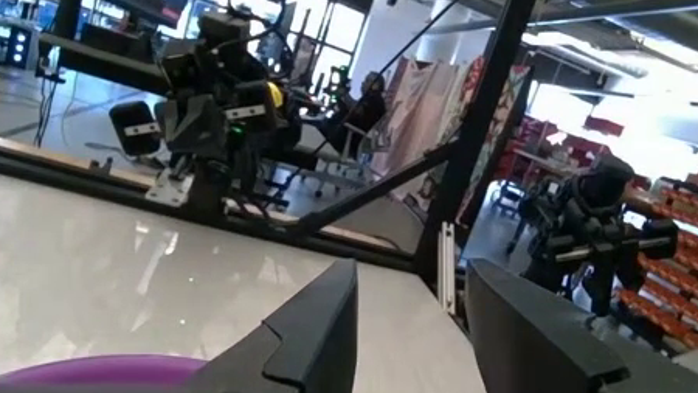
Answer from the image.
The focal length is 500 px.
1. What's the range from the camera to the point at 149,19 (metres)? Leave out the unit.
1.53
2. What's the range from the camera to the point at 366,22 (metres)? Leave out the unit.
5.13
3. What's the range from the camera to the point at 365,378 (metres)? Leave out the unit.
0.47
4. What's the range from the camera to the point at 487,13 (metres)? Leave out the unit.
4.94
5. What's the range from the camera to the point at 247,93 (metres)? Leave out the unit.
0.57
6. What's the range from the camera to the point at 689,305 (metres)? Leave out the unit.
2.57
